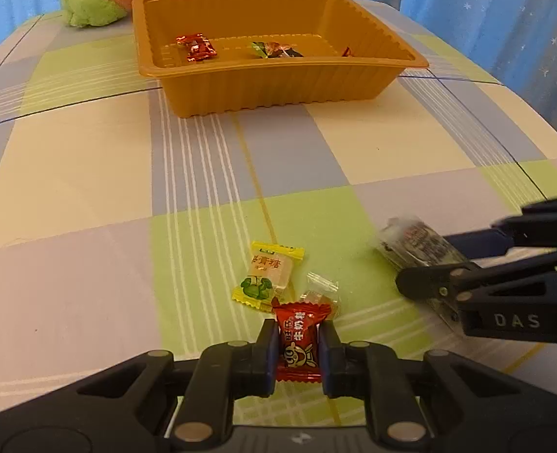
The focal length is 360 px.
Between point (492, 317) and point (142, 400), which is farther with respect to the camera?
point (492, 317)

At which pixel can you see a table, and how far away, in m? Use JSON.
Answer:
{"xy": [66, 174], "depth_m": 0.247}

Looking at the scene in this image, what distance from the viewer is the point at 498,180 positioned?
30.4 centimetres

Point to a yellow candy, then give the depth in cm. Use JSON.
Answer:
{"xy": [269, 274], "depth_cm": 19.7}

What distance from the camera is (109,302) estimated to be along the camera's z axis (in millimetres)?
187

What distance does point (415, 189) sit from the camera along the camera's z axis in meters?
0.277

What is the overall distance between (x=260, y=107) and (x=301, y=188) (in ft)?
0.359

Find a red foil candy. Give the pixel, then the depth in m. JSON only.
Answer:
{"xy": [196, 47], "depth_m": 0.362}

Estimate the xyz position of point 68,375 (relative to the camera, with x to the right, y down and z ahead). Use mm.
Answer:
(-111, 76, 156)

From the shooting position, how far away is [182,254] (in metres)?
0.215

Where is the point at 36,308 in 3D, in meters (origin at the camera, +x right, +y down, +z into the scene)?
(-0.144, 0.047, 0.177)

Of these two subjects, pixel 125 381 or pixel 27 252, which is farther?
pixel 27 252

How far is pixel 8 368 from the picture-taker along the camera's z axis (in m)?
0.150

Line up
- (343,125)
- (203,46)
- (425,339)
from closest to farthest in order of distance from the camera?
1. (425,339)
2. (343,125)
3. (203,46)

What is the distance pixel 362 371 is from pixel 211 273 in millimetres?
132

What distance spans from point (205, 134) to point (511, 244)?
0.791ft

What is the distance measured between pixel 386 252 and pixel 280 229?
0.069 m

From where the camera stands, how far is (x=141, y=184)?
0.248 meters

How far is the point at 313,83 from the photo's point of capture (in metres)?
0.307

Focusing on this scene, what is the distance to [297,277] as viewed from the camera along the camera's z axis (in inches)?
8.38

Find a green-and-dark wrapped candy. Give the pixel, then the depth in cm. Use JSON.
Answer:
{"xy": [275, 50], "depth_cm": 35.8}
